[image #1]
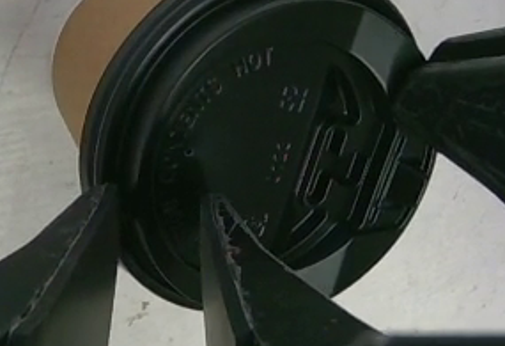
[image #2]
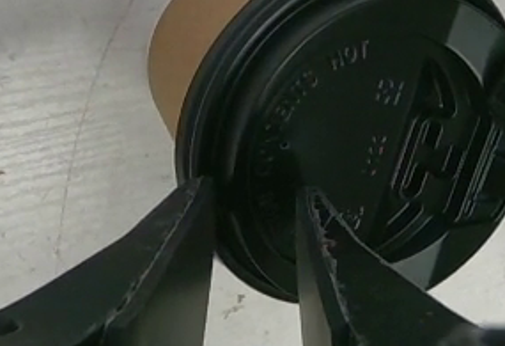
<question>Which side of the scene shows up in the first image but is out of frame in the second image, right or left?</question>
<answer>Right.</answer>
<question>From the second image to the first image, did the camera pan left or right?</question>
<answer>Right.</answer>
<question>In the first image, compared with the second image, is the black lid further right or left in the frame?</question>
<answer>Left.</answer>
